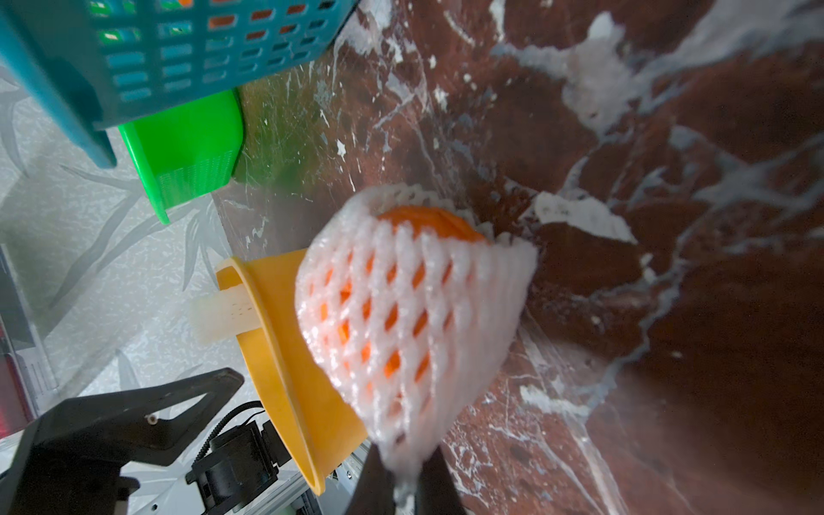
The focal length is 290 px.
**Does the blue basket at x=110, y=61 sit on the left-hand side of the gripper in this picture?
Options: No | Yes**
Yes

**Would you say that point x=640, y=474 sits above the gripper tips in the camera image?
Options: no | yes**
no

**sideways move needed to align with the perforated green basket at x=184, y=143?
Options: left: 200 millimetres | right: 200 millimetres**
left: 200 millimetres

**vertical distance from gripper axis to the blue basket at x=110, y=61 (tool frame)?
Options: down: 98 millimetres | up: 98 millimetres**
up: 98 millimetres

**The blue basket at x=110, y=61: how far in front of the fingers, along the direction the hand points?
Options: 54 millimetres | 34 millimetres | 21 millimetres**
34 millimetres

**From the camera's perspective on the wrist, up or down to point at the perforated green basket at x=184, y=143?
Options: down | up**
up

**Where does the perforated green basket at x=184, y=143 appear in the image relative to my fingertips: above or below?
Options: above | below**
above

